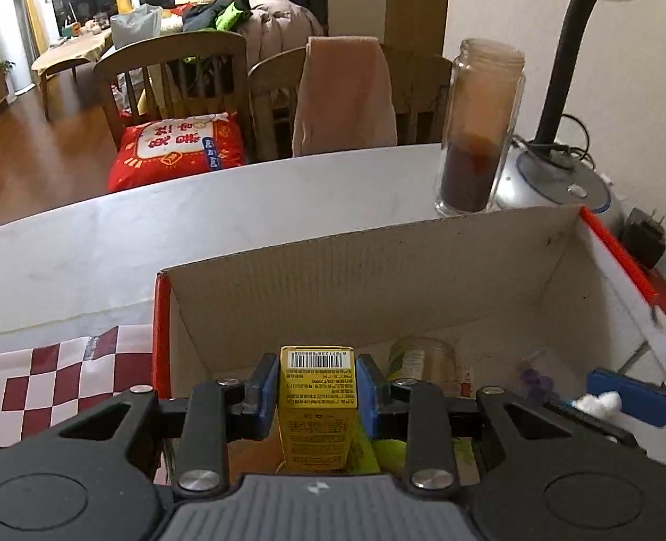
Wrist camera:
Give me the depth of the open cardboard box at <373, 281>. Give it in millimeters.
~236 millimeters
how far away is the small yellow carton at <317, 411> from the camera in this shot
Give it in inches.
~4.9 inches
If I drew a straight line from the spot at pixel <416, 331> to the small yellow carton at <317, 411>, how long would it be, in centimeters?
~17.2 centimeters
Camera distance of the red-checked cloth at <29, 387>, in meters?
~0.245 meters
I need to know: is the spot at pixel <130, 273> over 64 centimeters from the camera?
no
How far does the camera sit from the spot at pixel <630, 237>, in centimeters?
~33.1 centimeters
